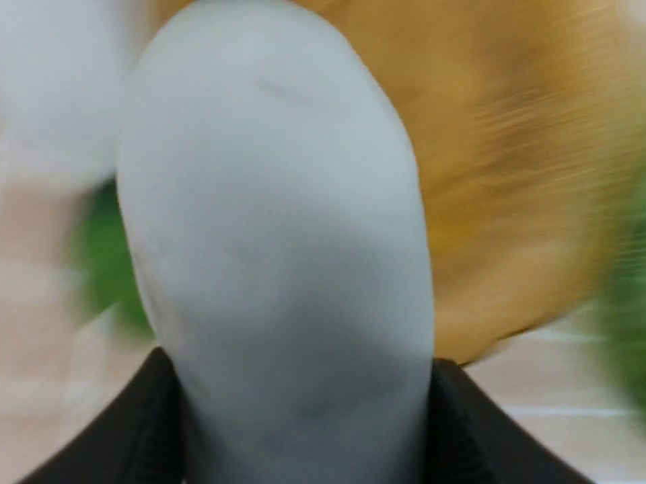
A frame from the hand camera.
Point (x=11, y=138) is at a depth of twenty-four centimetres.
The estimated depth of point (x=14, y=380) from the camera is twenty-three centimetres.
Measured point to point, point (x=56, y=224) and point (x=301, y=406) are eighteen centimetres apart.
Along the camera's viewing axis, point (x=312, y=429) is ten centimetres out.
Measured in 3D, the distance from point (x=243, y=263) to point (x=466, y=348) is twenty-two centimetres.
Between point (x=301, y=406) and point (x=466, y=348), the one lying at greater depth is point (x=466, y=348).
